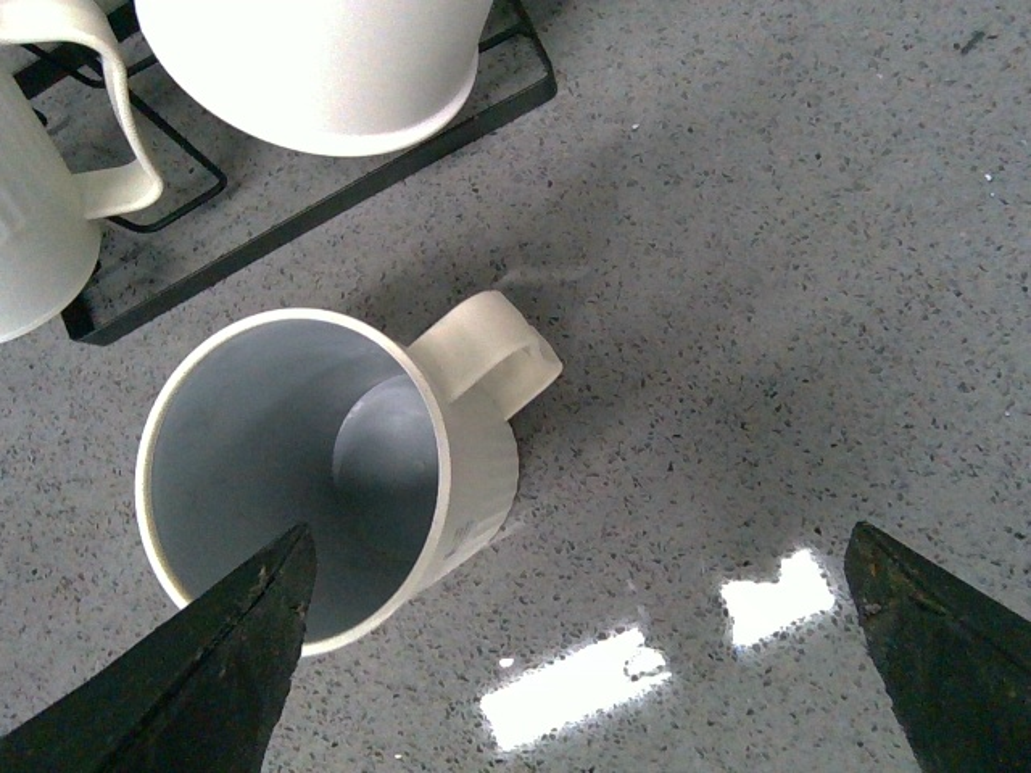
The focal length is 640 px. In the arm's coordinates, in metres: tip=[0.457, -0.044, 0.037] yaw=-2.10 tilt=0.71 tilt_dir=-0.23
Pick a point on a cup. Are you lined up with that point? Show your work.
Cup: at (298, 417)
Going straight down, the gripper lands at: (626, 512)
Error right in the image ≈ -0.105 m
Error up in the image ≈ 0.030 m
Image right, in the arm's axes = (cos(yaw), sin(yaw)) = (cos(-2.10), sin(-2.10)) = (-0.505, -0.863)
Image up, in the arm's axes = (-sin(yaw), cos(yaw)) = (0.863, -0.505)
Move = error right · image right + error up · image up = -0.105 · (-0.505, -0.863) + 0.030 · (0.863, -0.505) = (0.079, 0.075) m
Target = tip + move = (0.457, -0.044) + (0.079, 0.075) = (0.536, 0.031) m
Length of the move = √(0.079² + 0.075²) = 0.109 m
Lined up (within 0.02 m)? 0.109 ≥ 0.02, so no
